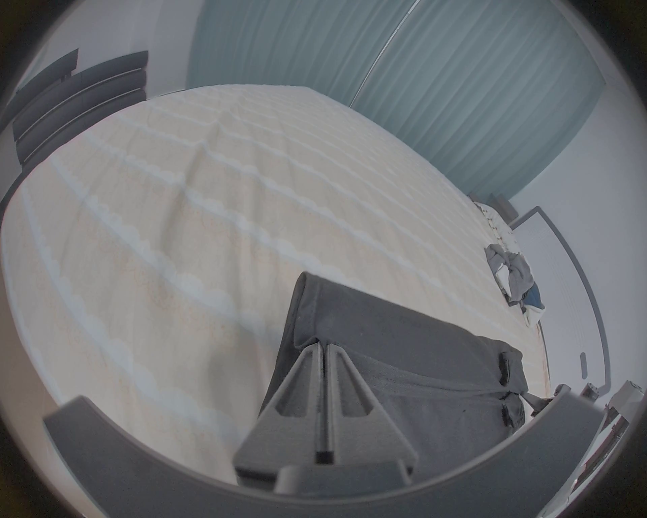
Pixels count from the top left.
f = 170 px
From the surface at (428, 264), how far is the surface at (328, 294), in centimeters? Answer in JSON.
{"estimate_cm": 20.7}
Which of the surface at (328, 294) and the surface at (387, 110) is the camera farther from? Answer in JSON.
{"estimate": "surface at (387, 110)"}
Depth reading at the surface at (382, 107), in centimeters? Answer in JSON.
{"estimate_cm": 99.0}
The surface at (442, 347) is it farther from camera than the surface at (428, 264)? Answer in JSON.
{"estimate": false}
